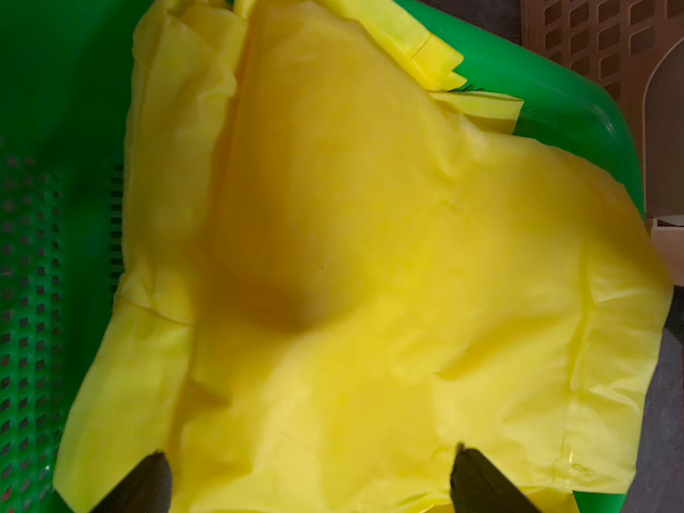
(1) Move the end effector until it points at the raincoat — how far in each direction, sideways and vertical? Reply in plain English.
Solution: The gripper is lined up with the raincoat once it moves 18 millimetres to the right and 19 millimetres up.
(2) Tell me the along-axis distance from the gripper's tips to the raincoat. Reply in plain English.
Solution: In the pointing direction, the distance still to close between the jaws and the raincoat is 61 millimetres.
